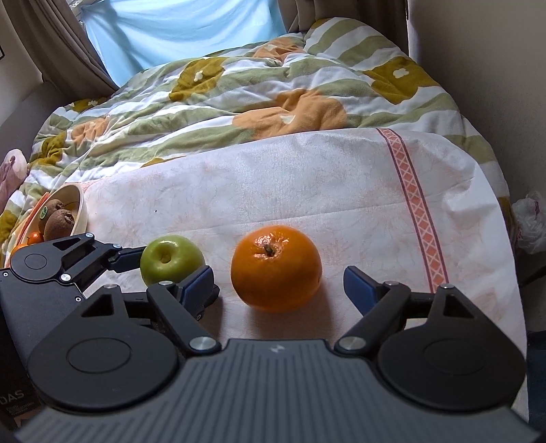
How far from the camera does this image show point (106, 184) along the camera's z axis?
33.0 centimetres

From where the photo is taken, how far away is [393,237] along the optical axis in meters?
0.189

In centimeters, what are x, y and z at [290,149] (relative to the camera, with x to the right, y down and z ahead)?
(1.6, -6.6, 27.3)

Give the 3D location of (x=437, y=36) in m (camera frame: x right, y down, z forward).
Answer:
(0.643, -0.689, 0.674)

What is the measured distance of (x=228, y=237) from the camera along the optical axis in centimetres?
22.5

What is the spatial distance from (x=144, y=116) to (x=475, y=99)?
1191 mm

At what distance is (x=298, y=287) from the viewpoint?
150 millimetres

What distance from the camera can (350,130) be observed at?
0.881 ft

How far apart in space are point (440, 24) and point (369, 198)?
3.192 ft

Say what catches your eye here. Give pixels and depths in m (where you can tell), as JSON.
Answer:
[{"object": "orange", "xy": [276, 269], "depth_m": 0.148}, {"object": "cream bowl", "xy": [81, 208], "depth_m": 0.257}, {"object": "striped floral quilt", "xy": [273, 85], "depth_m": 0.669}, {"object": "plastic bag", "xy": [532, 225]}]

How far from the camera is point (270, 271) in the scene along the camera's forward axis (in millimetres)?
148

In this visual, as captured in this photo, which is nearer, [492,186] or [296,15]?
[492,186]

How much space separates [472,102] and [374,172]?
2.552ft

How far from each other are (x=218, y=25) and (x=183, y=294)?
4.847 feet

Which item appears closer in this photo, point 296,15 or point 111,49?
point 296,15

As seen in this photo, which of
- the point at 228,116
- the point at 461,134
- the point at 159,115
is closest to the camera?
the point at 461,134

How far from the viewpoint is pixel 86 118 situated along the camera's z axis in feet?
3.198

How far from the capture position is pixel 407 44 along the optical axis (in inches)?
37.16
